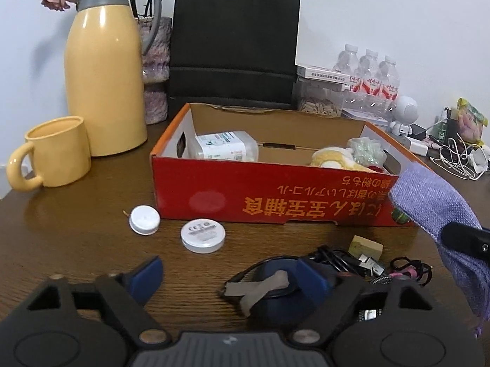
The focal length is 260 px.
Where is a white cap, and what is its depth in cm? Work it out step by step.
Pixel: (143, 218)
Edge pixels: (129, 215), (159, 224)
Span in pixels = sqrt((159 - 129)**2 + (224 - 215)**2) = 31 px
Physical span ~ 3.0 cm
Depth = focal length * physical span / span in pixels = 260 * 3.0 / 31 = 25.2 cm
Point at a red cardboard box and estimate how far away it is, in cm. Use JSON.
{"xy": [279, 188], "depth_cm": 23.7}
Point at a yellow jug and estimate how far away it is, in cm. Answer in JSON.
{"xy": [104, 52], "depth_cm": 30.3}
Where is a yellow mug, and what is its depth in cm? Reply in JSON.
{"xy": [58, 147], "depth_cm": 27.8}
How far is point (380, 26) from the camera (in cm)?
48.3
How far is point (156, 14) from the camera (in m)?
0.310
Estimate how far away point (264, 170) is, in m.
0.225
